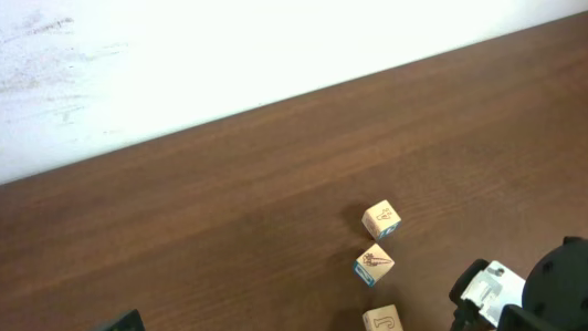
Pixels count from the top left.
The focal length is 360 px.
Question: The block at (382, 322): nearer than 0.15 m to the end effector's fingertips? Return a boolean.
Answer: False

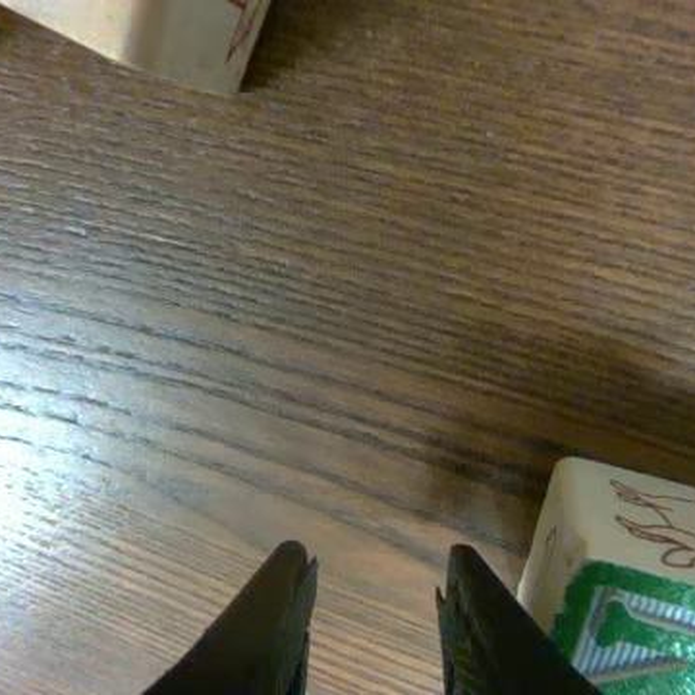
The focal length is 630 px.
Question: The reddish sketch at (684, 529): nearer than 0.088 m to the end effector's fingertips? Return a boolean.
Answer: True

